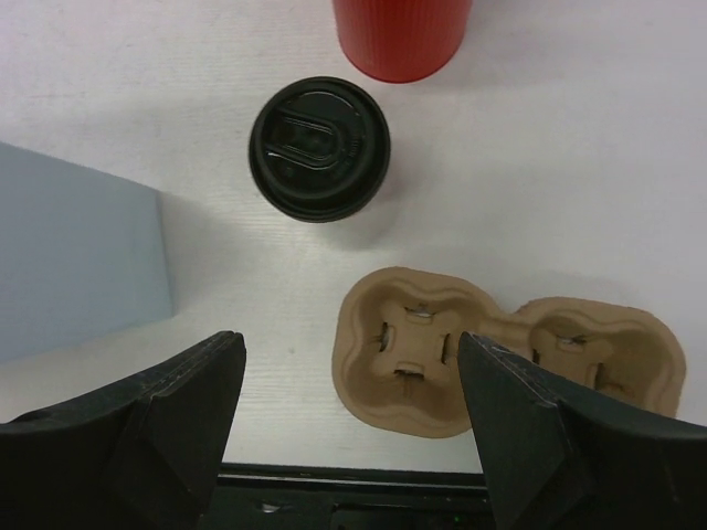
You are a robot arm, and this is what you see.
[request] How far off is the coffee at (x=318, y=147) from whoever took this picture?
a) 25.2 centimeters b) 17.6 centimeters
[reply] a)
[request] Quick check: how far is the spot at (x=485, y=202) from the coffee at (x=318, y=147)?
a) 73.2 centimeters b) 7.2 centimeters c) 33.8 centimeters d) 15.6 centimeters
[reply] d)
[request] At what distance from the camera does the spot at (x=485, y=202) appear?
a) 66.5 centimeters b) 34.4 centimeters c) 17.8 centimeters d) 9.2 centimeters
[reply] b)
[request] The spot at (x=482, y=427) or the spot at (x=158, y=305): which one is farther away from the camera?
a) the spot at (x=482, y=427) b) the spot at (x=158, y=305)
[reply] b)
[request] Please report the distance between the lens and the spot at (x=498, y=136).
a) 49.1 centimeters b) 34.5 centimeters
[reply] b)
